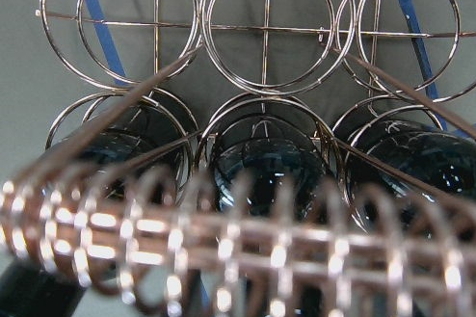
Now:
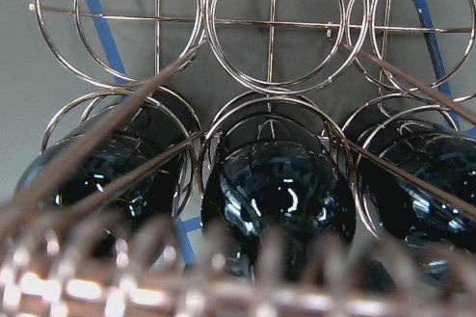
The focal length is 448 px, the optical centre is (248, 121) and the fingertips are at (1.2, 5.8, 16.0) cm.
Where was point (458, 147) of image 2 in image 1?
[438, 144]
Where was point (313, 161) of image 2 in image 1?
[303, 157]
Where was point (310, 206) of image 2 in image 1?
[299, 198]
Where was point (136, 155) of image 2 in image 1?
[136, 152]
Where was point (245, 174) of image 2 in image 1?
[238, 169]
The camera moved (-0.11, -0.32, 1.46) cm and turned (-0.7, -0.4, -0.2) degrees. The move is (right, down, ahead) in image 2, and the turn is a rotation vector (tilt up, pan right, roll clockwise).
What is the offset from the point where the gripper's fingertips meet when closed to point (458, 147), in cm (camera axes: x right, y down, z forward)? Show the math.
Same point in image 1: (438, 144)
Lens distortion: small
With the camera's turn undone = (438, 144) rotated by (0.7, 0.4, 0.2) degrees = (442, 139)
Parallax in x = 442 - 458 = -16 px
Pixels from centre = 442 - 248 = 194 px
Depth = (focal length × move right - pixels from centre × move ahead) / parallax = (448 × (-0.11) - 194 × 1.46) / (-16) = (-49.28 - 283.24) / (-16) = -332.52 / (-16) = 20.8 cm
Right of the camera = (x - centre x) × depth / focal length = (458 - 248) × 20.8 / 448 = 9.8 cm
Down from the camera = (y - centre y) × depth / focal length = (147 - 121) × 20.8 / 448 = 1.2 cm
Offset = (right, down, depth) - fingertips = (9.8, 1.2, 20.8) - (1.2, 5.8, 16.0) = (8.6, -4.6, 4.8) cm
Between the fingers? no
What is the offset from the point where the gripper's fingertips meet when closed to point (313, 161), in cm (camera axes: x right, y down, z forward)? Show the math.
Same point in image 1: (303, 157)
Lens distortion: small
With the camera's turn undone = (303, 157) rotated by (0.7, 0.4, 0.2) degrees = (306, 152)
Parallax in y = 152 - 161 = -9 px, too small to triangulate
Estimated depth ≈ 19.8 cm
Right of the camera = (x - centre x) × depth / focal length = (313 - 248) × 19.8 / 448 = 2.9 cm
Down from the camera = (y - centre y) × depth / focal length = (161 - 121) × 19.8 / 448 = 1.8 cm
Offset = (right, down, depth) - fingertips = (2.9, 1.8, 19.8) - (1.2, 5.8, 16.0) = (1.7, -4.0, 3.8) cm
Between the fingers? no
